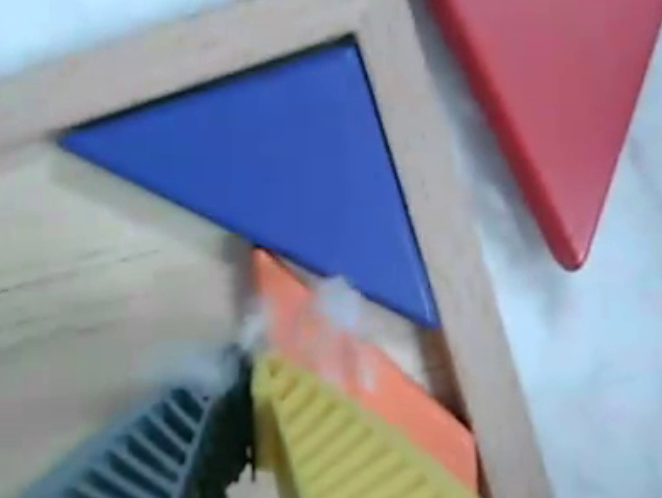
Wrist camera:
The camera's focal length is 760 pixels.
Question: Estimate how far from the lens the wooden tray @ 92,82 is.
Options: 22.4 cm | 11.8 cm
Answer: 11.8 cm

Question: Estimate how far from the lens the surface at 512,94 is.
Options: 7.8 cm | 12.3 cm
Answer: 12.3 cm

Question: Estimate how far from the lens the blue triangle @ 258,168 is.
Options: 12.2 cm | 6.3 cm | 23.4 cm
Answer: 12.2 cm

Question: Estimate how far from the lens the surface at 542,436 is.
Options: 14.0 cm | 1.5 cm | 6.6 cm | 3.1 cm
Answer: 14.0 cm

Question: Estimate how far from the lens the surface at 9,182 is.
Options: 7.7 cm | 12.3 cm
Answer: 12.3 cm

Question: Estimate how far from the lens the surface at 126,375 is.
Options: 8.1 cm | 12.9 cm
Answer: 12.9 cm

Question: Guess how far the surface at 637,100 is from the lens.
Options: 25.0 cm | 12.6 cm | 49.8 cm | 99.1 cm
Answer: 12.6 cm

